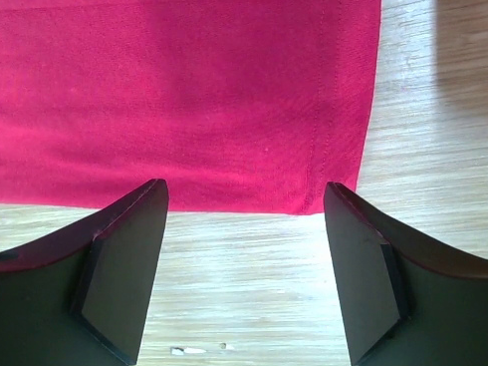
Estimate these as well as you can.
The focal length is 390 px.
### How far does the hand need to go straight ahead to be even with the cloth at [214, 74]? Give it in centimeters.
Roughly 5.1 centimeters

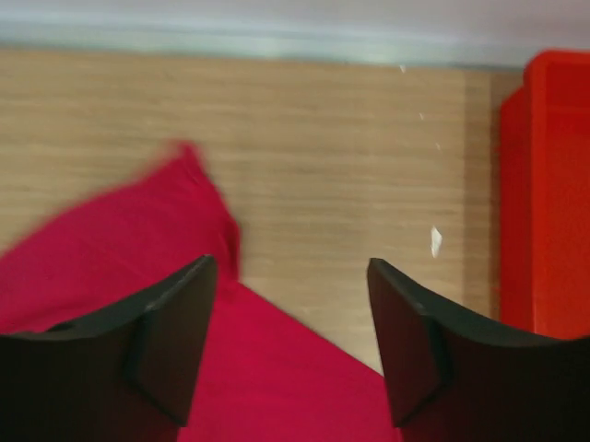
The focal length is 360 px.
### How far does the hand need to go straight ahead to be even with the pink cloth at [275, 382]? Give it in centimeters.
Roughly 2.2 centimeters

